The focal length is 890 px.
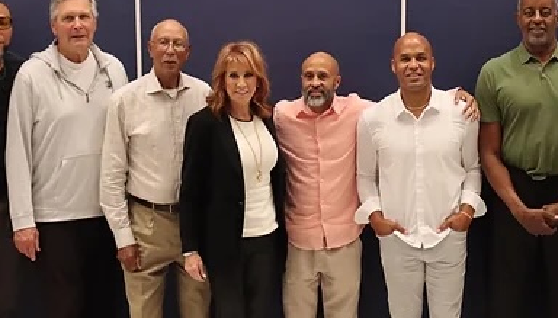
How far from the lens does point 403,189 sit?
12.4 feet

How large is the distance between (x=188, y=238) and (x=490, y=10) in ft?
5.75

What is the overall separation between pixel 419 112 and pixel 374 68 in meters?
0.50

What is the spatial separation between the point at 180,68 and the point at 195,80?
0.08 meters

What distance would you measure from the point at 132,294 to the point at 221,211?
1.96 ft

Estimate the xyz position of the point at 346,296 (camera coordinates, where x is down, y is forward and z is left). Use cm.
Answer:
(62, 399, -31)

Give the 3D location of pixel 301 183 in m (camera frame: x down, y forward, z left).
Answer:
(0.11, 3.89, -0.10)

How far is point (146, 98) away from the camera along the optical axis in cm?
382

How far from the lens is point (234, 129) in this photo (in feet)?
12.2

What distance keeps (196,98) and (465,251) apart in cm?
136

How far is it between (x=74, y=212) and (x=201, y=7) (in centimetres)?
115

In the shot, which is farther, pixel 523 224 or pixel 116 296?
pixel 116 296

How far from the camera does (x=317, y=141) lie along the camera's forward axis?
3.86 metres

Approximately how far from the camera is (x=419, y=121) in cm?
378

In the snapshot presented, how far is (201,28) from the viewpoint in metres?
4.31

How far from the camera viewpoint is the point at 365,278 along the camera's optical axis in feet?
14.1

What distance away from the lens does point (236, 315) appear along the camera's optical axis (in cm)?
379

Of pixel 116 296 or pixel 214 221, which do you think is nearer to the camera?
pixel 214 221

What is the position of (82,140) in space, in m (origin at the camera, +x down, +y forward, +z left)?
(-0.08, 3.87, 0.83)

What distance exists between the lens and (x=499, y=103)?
12.4 ft
